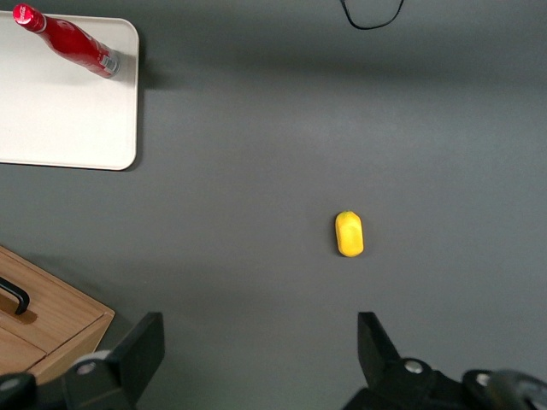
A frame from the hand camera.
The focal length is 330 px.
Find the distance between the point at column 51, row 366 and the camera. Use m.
0.467 m
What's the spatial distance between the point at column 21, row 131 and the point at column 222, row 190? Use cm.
39.2 cm
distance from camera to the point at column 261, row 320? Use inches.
25.2 in
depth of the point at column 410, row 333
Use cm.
63.7 cm
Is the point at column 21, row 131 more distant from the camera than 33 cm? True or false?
true
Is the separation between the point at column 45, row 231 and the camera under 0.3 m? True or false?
false
